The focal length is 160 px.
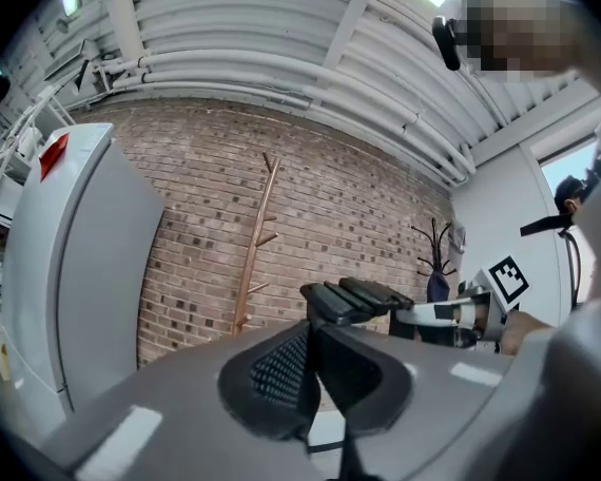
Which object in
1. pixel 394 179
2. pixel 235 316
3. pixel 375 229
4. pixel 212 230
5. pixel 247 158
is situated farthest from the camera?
pixel 394 179

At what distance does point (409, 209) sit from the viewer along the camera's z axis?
47.97 inches

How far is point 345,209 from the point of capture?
1.049m

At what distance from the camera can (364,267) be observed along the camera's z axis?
0.984 meters

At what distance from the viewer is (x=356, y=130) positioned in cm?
123.2

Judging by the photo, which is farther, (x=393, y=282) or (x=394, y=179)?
(x=394, y=179)

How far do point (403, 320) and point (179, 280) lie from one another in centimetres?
96.8

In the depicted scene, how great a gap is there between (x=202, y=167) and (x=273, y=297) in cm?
91.8

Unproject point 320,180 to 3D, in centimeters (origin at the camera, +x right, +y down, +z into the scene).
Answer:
(13.1, -41.3, 105.5)

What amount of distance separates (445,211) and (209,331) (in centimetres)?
238.1

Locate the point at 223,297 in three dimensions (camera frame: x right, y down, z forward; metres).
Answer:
(-0.409, 0.298, 0.766)

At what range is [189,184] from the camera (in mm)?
852

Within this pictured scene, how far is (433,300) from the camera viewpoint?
0.701 metres

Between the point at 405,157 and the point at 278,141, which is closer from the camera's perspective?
the point at 278,141

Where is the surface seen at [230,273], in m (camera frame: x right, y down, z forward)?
(-0.374, 0.175, 0.804)

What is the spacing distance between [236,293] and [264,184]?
26.08 inches

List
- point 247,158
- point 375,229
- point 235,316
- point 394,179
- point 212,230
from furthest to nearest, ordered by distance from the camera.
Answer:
point 394,179
point 375,229
point 247,158
point 212,230
point 235,316

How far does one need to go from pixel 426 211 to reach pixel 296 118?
1.474 meters

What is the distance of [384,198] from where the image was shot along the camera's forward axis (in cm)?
116.4

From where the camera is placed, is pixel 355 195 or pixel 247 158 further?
pixel 355 195

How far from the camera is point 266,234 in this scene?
892 millimetres

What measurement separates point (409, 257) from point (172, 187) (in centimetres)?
174.5

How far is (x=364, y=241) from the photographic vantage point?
1027 mm
